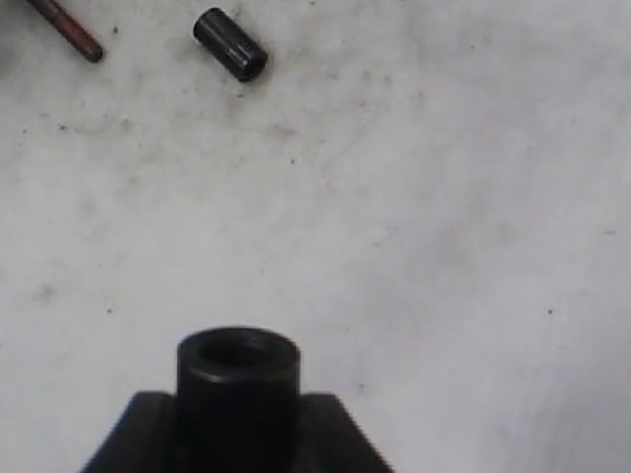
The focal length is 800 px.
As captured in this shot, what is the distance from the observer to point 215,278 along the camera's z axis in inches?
14.22

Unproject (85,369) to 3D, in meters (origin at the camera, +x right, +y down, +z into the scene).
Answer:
(-0.107, 0.062, 0.364)

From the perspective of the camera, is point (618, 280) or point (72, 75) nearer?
point (618, 280)

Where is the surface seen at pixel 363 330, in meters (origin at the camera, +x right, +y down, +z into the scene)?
(0.020, 0.041, 0.347)

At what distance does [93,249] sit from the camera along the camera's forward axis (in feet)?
1.225

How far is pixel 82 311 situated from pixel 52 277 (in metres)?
0.023

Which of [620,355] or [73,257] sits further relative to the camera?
[73,257]

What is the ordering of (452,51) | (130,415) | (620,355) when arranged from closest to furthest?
(130,415), (620,355), (452,51)

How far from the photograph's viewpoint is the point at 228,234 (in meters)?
0.364

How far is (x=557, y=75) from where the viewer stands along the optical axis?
351 mm

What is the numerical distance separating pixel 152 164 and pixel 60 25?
0.282 ft

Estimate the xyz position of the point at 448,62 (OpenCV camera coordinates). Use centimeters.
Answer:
(5.8, -7.7, 36.0)

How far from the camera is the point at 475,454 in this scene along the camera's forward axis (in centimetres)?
33.1

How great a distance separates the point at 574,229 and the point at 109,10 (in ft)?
0.793

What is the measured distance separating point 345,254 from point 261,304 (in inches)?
1.73

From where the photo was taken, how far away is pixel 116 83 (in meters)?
0.385

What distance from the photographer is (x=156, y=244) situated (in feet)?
1.208

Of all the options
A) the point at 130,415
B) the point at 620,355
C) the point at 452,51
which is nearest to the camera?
the point at 130,415

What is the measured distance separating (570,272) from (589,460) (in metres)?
0.074

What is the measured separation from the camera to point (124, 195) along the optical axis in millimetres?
375

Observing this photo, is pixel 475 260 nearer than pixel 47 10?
Yes

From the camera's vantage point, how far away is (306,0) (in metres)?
0.376

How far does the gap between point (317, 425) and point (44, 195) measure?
31.1 centimetres
